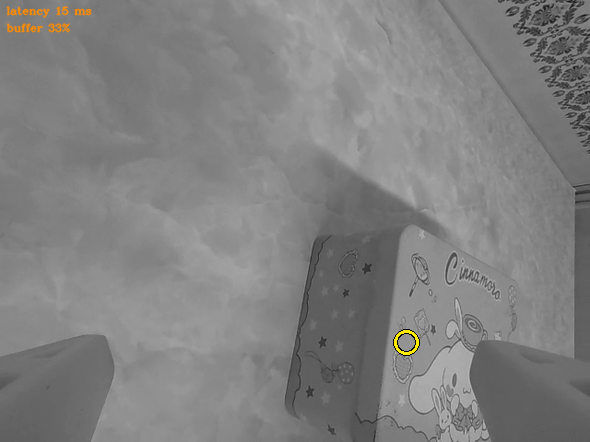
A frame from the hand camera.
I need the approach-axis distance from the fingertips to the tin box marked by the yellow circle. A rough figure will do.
The tin box marked by the yellow circle: 8 cm.
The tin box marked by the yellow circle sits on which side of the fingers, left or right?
Hmm, right.
